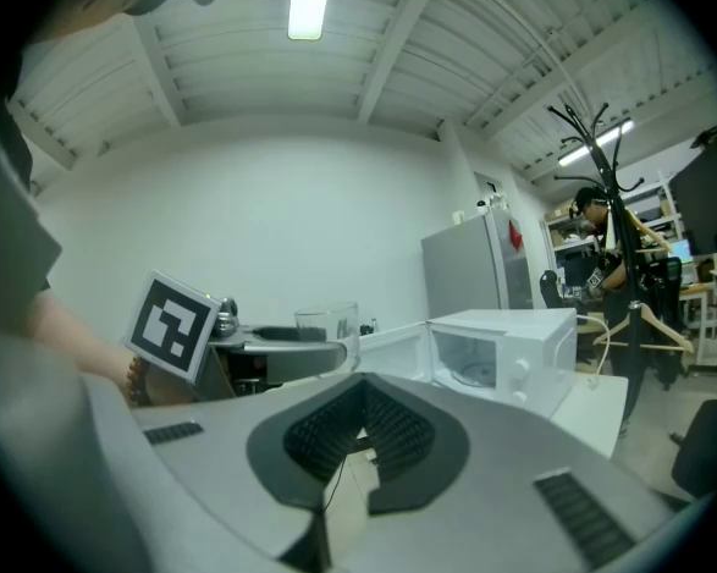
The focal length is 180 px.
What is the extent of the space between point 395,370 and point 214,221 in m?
1.318

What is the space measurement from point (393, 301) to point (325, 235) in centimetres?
63.9

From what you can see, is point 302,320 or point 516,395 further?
point 516,395

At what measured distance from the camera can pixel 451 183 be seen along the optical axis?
1.559 meters

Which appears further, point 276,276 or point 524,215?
point 524,215

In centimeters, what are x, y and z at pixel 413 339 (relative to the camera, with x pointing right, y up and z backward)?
(19.8, -19.2, -64.1)

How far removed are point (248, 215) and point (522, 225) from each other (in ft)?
8.433

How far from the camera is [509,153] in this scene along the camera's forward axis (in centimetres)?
190.6

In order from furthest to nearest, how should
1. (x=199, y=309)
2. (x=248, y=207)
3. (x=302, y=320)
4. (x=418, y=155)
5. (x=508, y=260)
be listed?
(x=418, y=155)
(x=248, y=207)
(x=508, y=260)
(x=302, y=320)
(x=199, y=309)

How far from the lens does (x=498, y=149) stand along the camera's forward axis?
1.648 metres

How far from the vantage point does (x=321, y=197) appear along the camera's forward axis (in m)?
1.180

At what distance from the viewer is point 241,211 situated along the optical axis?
3.376ft

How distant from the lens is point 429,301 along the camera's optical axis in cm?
125.9

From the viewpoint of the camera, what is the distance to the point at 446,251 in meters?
1.066

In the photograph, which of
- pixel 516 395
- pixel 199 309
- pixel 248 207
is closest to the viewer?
pixel 199 309

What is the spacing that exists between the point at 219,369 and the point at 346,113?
2.066 meters

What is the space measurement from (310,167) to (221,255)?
2.815ft

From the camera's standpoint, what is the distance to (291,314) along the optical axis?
41.89 inches

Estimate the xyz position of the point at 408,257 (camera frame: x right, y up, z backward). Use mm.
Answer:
(369, 216, -1317)

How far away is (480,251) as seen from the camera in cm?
85.8

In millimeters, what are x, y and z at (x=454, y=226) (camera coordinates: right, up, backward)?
(574, 355, -984)

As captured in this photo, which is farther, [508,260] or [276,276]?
[276,276]

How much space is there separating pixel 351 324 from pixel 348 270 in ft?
3.322
